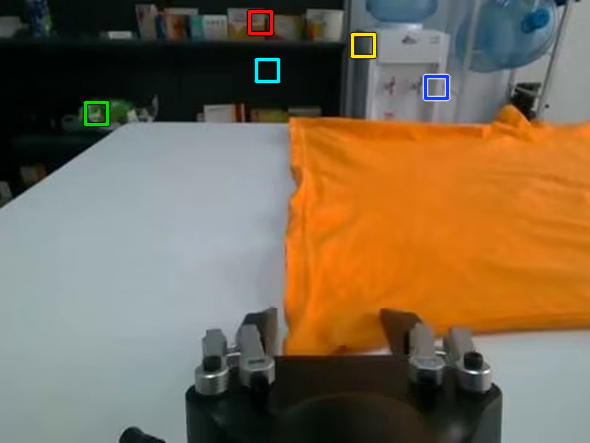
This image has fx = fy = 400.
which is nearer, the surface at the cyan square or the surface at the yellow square surface at the yellow square
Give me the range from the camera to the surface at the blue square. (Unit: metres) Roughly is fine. 1.5
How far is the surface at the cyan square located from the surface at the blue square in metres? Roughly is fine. 0.7
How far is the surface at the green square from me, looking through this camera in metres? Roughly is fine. 1.6
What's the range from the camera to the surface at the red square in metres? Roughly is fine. 1.6
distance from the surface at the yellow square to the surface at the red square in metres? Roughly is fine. 0.4
